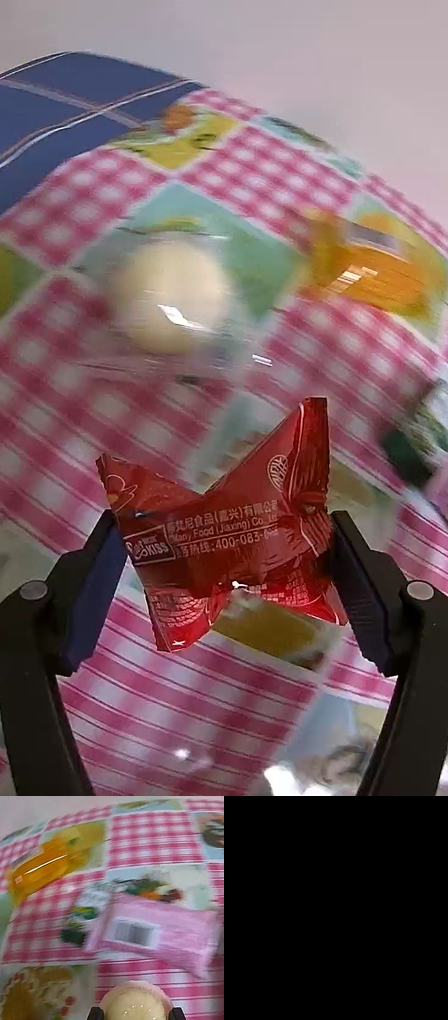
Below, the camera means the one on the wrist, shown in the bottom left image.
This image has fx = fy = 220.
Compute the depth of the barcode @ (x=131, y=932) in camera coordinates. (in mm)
about 173 mm

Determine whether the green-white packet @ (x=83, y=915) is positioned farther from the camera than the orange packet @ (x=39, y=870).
no

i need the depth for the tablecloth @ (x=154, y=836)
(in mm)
about 298 mm

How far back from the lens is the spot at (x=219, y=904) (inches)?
about 8.4 in

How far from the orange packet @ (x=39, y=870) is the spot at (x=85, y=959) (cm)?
about 13.3 cm

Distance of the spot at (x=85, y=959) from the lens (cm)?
about 20.9 cm

